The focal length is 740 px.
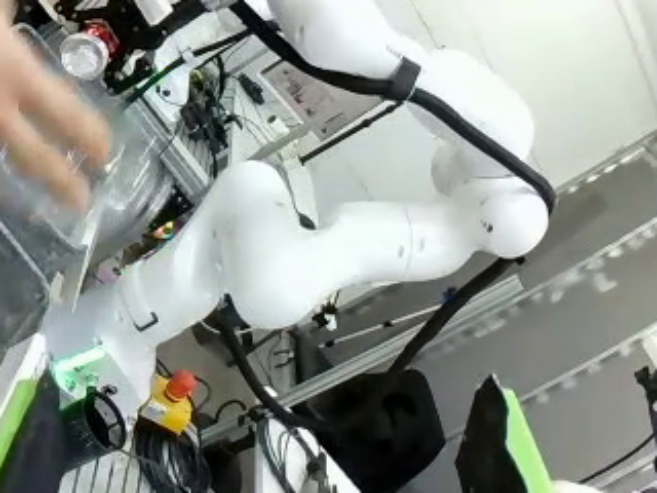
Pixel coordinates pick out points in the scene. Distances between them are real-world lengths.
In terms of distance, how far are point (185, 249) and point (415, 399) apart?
1981 mm

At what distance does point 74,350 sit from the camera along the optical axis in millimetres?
956

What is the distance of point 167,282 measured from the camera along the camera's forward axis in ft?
3.09

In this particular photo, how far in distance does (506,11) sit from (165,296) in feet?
9.62

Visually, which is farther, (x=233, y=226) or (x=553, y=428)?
(x=553, y=428)

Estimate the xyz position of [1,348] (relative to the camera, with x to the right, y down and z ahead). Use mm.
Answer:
(-297, 96, 632)

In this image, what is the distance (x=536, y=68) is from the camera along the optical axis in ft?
11.68

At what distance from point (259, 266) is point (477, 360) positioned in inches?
108.24

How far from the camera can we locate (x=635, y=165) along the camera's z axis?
3.86 metres

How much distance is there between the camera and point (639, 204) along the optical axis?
143.42 inches

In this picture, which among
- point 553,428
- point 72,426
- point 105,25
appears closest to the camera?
point 105,25

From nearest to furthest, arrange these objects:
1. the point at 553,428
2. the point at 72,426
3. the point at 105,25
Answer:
1. the point at 105,25
2. the point at 72,426
3. the point at 553,428

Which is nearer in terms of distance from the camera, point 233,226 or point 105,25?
point 105,25

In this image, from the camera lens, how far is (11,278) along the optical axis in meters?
0.65

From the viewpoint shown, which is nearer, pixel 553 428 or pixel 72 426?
pixel 72 426

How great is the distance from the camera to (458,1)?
10.993 ft

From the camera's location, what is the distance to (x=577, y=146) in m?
3.81

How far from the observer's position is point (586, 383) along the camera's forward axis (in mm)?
3089

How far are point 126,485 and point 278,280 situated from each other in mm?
405

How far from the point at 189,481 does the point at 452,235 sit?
0.59m

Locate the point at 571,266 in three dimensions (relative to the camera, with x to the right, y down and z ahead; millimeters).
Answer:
(1217, 101, 3591)

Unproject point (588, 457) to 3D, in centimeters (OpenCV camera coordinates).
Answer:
(107.4, 84.6, 284.1)

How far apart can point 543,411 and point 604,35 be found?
72.92 inches
